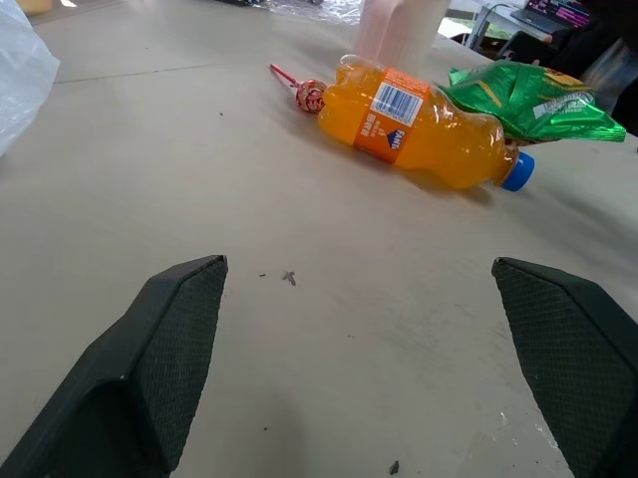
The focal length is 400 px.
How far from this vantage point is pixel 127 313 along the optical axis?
68 mm

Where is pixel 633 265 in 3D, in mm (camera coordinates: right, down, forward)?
(202, 16, 247)

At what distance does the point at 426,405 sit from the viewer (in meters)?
0.136

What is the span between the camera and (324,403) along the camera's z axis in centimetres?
12.5

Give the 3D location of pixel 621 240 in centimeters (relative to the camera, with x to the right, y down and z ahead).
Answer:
(21.0, 0.0, 26.7)

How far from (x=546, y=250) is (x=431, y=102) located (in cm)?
11.4

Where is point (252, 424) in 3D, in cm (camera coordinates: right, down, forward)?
(-1.8, 5.2, 11.0)

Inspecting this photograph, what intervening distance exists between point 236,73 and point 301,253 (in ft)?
0.592

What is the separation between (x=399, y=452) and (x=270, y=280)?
0.075 m

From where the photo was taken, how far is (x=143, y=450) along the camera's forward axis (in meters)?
0.063

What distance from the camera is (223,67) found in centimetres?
28.8

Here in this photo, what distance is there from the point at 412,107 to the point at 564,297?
0.622ft

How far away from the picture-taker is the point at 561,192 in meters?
0.295

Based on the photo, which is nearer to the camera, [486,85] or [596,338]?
[596,338]

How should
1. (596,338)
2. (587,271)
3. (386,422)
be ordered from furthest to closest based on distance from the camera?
(587,271), (386,422), (596,338)

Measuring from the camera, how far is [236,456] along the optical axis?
101 millimetres

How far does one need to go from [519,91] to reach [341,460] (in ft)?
0.884

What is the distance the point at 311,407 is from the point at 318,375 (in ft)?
0.039

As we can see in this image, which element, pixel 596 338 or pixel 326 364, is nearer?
pixel 596 338

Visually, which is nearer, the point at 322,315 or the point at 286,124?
the point at 322,315

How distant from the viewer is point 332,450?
115 mm

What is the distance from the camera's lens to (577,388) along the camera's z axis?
2.73 inches

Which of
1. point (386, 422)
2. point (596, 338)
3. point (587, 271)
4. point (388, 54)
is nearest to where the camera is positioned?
point (596, 338)
